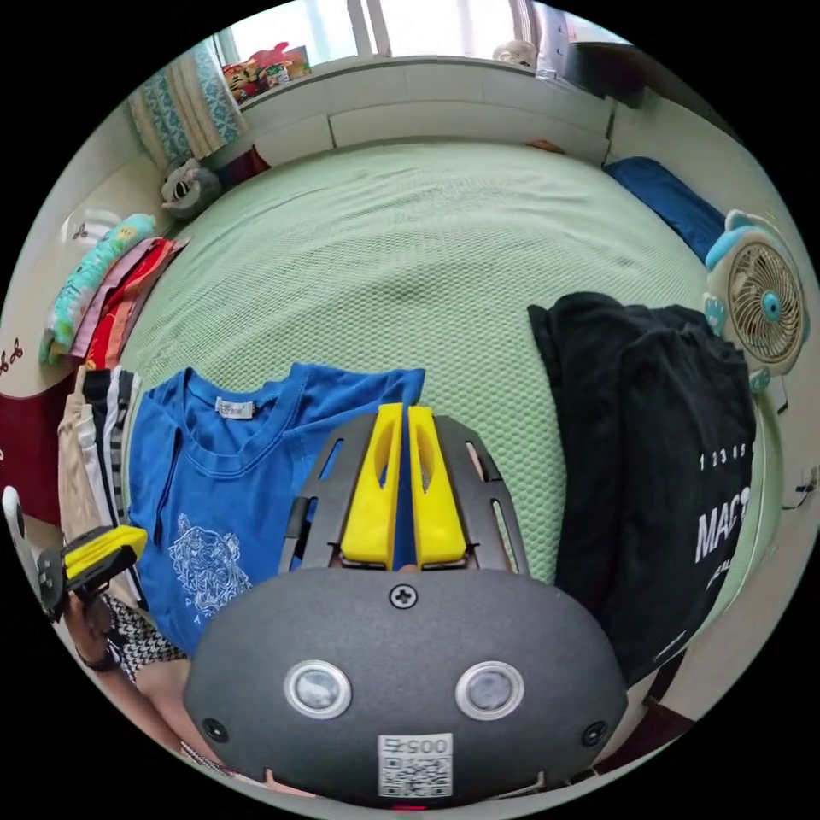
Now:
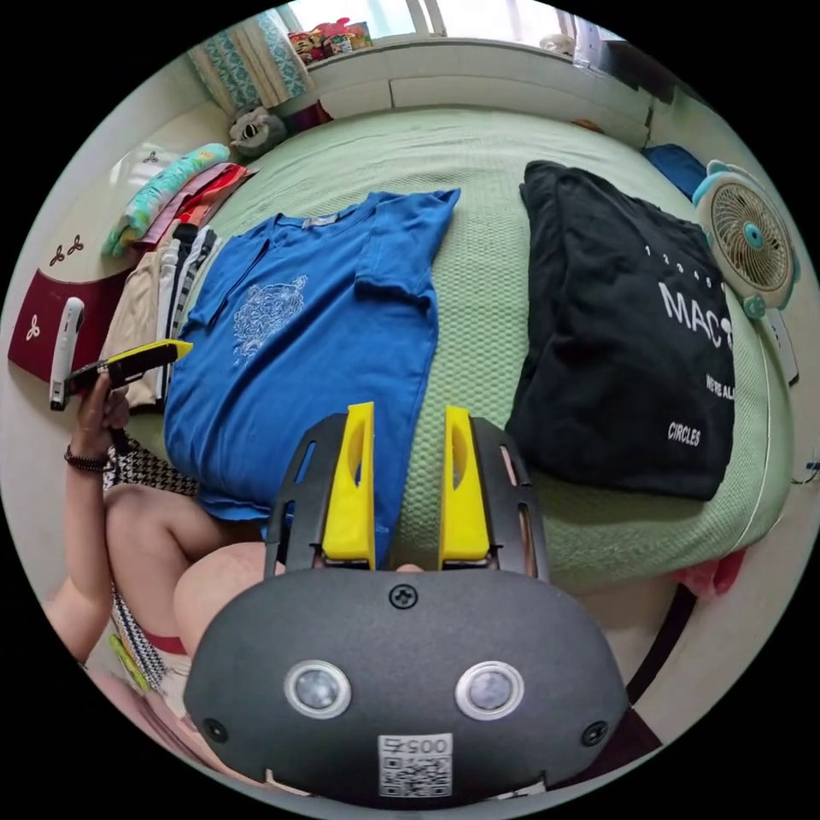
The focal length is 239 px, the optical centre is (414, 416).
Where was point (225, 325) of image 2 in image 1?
[173, 557]
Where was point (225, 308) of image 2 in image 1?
[163, 532]
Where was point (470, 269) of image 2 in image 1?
hidden
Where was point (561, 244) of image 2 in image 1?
[610, 546]
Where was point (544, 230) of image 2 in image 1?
[589, 498]
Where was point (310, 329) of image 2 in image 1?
hidden
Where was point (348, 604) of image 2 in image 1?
on the gripper
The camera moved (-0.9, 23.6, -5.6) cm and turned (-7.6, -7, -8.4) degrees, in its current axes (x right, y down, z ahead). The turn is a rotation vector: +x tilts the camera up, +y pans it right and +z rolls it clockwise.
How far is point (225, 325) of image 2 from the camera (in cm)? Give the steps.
In image 1: (173, 557)
Lens distortion: too large to triangulate
Depth by eye ≈ 27.5 cm
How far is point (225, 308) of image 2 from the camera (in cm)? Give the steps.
In image 1: (163, 532)
Lens distortion: too large to triangulate
Depth by eye ≈ 28.0 cm
